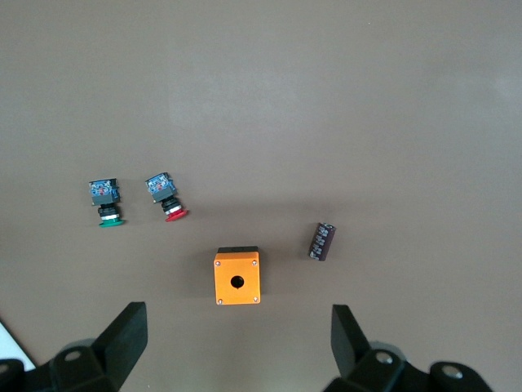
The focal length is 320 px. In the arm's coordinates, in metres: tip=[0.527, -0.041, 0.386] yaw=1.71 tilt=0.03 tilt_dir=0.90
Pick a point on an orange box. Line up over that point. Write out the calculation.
Orange box: at (236, 265)
Where the gripper would land: (250, 200)
Offset right in the image ≈ -0.023 m
Offset up in the image ≈ -0.096 m
Image right, in the arm's axes = (cos(yaw), sin(yaw)) = (cos(1.71), sin(1.71)) = (-0.139, 0.990)
Image up, in the arm's axes = (-sin(yaw), cos(yaw)) = (-0.990, -0.139)
Move = offset right × image right + offset up × image up = -0.023 × (-0.139, 0.990) + (-0.096) × (-0.990, -0.139) = (0.098, -0.009) m
New position = tip + move = (0.527, -0.041) + (0.098, -0.009) = (0.625, -0.050) m
Distance to move = √(0.098² + (-0.009)²) = 0.098 m
Lined up before moving (within 0.02 m)? 0.098 ≥ 0.02, so no
